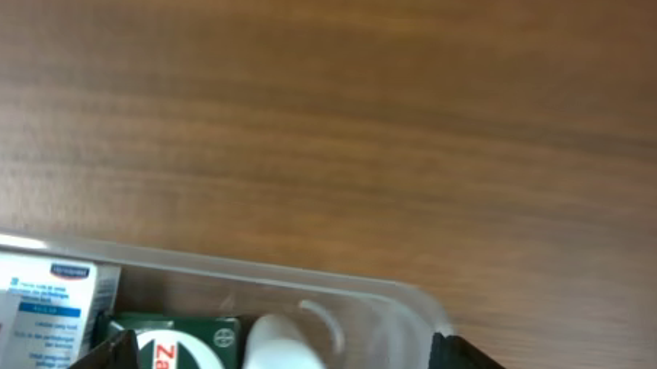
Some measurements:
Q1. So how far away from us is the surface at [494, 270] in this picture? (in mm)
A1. 255 mm

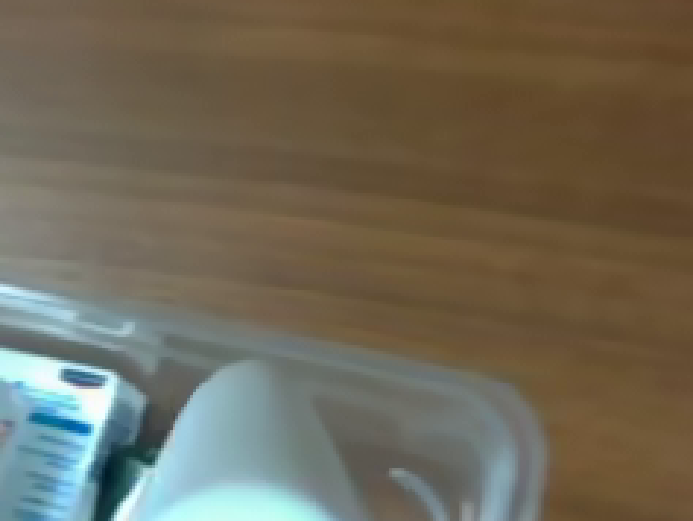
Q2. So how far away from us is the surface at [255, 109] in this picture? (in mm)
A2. 377 mm

